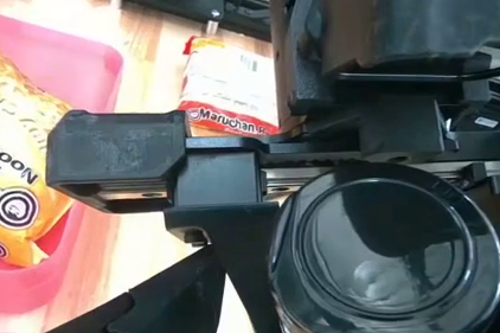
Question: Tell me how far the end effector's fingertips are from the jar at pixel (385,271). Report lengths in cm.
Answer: 3.7 centimetres.

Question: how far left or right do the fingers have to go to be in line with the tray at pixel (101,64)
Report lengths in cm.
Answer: 16.1 centimetres to the left.

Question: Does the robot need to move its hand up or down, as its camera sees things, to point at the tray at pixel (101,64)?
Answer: Up.

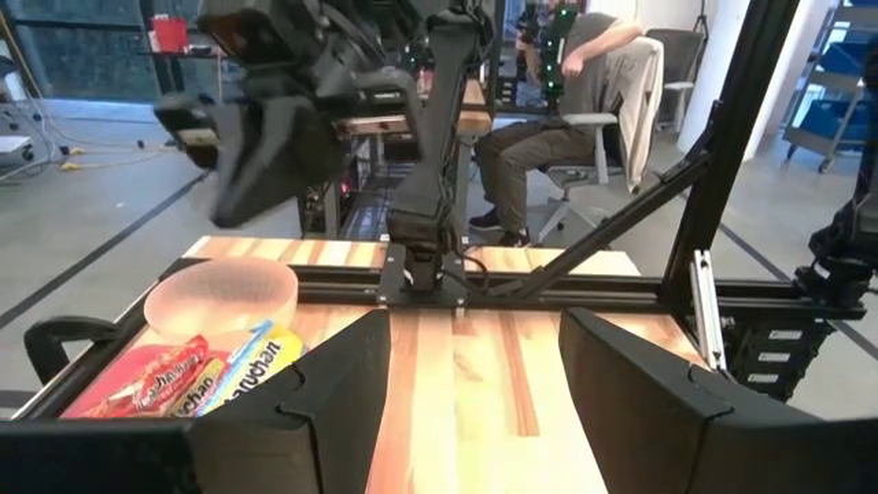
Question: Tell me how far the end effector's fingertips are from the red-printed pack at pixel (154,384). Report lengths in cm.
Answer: 33.9 centimetres.

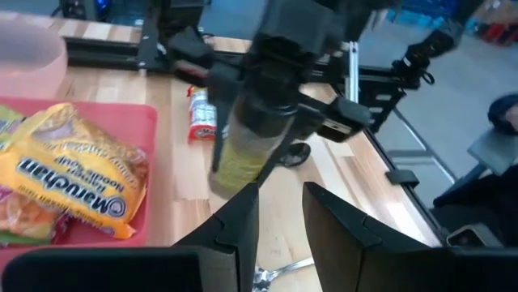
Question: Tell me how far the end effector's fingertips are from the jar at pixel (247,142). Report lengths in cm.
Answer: 8.2 centimetres.

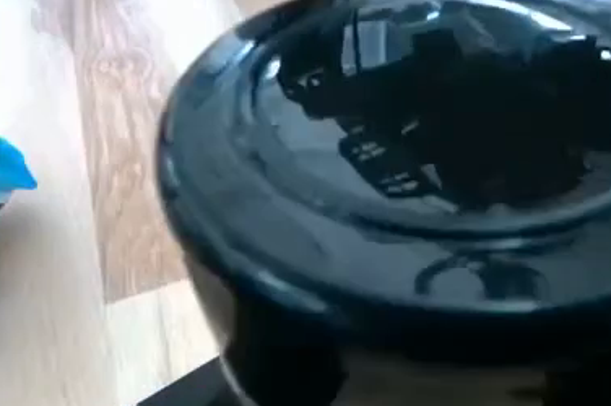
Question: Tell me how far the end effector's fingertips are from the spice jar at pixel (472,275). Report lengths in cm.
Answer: 6.7 centimetres.

